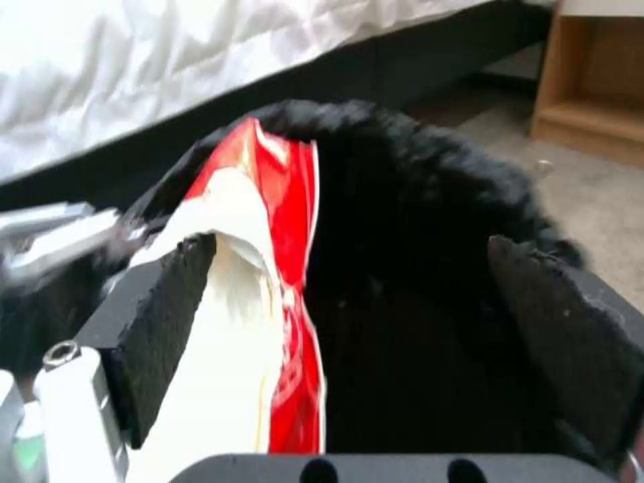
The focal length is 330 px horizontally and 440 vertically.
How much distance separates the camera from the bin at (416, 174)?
20.9 centimeters
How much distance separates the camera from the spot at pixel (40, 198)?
40.4 centimeters
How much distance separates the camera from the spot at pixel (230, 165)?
13.0 centimeters
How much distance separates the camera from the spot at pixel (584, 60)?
110.5 centimeters
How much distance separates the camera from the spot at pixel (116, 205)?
46.3 centimeters
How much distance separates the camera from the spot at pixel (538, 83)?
132.5 centimeters
